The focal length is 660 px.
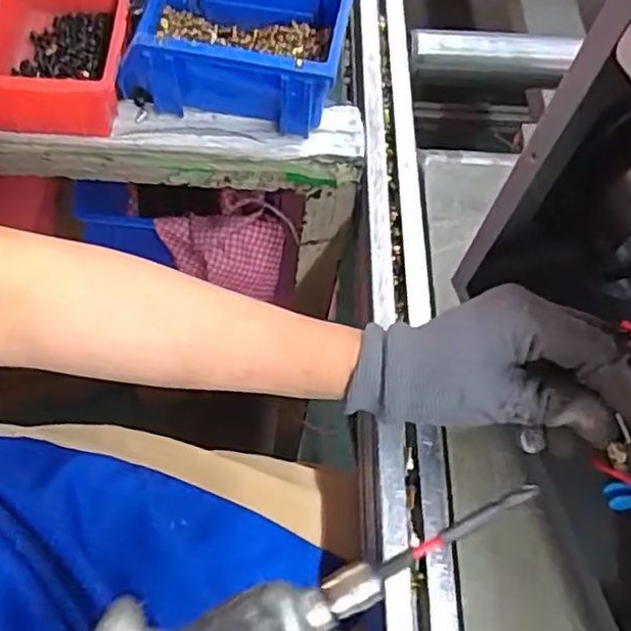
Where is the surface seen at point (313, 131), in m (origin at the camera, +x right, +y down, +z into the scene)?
(-0.004, -0.139, 0.490)

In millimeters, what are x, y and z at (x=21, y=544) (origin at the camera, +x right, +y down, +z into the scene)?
(-188, 144, 407)

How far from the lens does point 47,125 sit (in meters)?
0.454

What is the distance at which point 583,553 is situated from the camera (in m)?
0.360

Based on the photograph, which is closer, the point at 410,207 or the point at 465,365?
the point at 465,365

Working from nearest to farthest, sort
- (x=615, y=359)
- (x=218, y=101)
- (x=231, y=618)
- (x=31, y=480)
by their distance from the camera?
(x=231, y=618) → (x=615, y=359) → (x=31, y=480) → (x=218, y=101)

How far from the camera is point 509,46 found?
61.7 centimetres

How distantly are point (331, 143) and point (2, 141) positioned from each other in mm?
242

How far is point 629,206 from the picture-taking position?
0.368m

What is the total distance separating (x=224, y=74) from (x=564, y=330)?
30.4 centimetres

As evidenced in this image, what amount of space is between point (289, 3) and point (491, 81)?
0.240 m

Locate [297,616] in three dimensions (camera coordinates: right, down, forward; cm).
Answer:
(-1.0, 12.9, 28.9)

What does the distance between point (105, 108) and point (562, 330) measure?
0.327m

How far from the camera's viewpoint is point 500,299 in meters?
0.343

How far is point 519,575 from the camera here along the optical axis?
39.5cm

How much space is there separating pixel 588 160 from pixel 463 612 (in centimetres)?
25.0

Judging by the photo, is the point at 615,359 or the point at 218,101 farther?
the point at 218,101

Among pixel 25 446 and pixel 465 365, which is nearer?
pixel 465 365

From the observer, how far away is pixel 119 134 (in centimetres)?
47.8

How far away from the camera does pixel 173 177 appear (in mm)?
495

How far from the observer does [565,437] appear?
1.178ft

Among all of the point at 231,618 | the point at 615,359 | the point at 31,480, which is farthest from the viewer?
the point at 31,480

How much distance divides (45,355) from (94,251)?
6.4 cm
